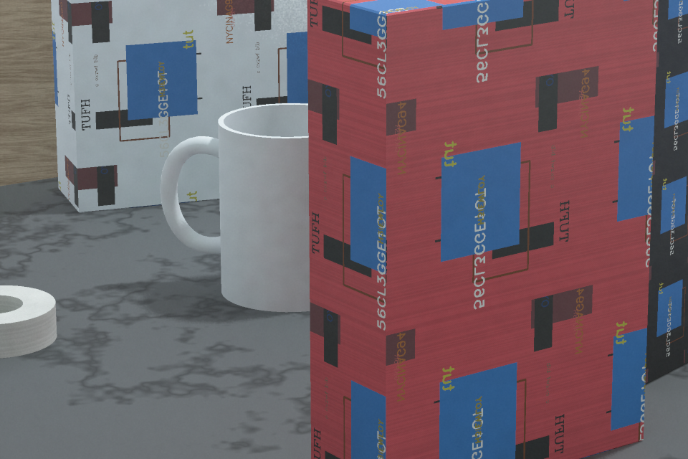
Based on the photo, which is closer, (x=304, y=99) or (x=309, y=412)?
(x=309, y=412)

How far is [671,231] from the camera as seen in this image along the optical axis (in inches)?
47.94

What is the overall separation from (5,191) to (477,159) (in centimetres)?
59.9

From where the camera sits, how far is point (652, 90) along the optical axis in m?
1.102

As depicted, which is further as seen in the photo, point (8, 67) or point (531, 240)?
point (8, 67)

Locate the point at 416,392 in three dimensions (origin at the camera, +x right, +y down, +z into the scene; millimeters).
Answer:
(32, 72, 1060)

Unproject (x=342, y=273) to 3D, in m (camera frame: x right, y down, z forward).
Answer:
(0.000, 0.019, 1.060)

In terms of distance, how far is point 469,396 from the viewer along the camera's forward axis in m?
1.079

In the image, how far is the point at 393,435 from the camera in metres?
1.057

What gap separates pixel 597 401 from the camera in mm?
1128

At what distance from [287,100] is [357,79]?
1.735 ft

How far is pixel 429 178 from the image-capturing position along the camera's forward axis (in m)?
1.035

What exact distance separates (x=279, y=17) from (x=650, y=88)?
476mm

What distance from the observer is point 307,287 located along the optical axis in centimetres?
133.6

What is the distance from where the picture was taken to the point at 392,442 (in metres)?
1.058

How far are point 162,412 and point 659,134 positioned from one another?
282 mm

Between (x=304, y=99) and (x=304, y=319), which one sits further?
(x=304, y=99)
